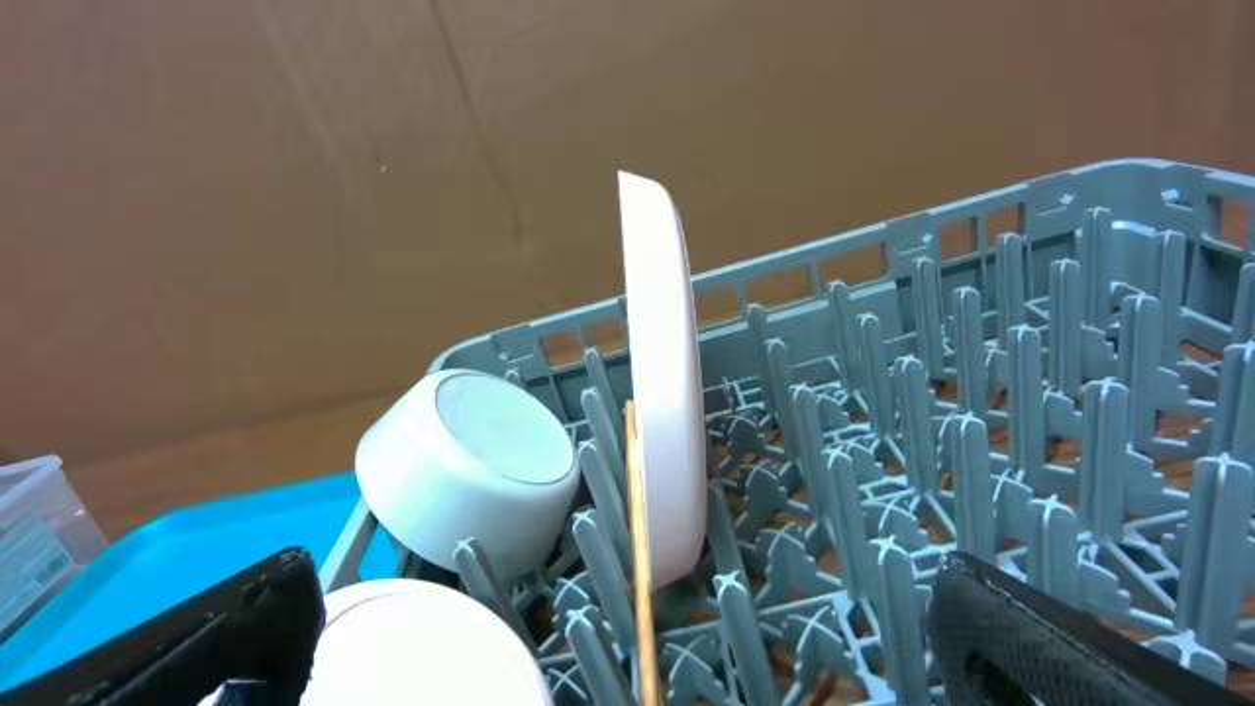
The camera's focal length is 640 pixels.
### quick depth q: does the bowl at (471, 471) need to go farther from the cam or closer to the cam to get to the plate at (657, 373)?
Closer

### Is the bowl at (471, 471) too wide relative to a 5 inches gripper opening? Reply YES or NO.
NO

